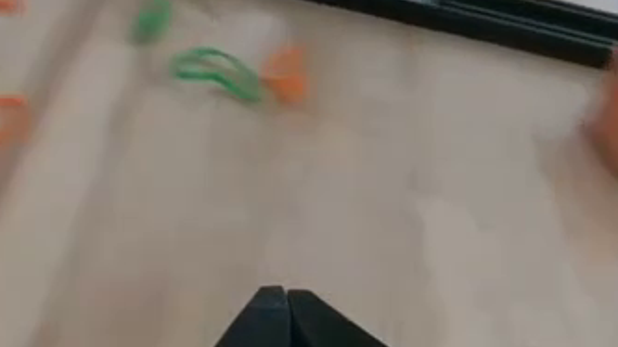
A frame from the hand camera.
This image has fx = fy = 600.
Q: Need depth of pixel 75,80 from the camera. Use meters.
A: about 0.375 m
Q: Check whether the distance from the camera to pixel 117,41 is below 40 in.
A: yes
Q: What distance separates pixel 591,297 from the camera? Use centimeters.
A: about 36.6 cm
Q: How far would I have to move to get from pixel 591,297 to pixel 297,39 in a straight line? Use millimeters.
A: about 271 mm
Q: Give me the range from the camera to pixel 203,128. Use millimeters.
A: about 376 mm
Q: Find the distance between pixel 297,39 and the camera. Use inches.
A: about 18.8 in
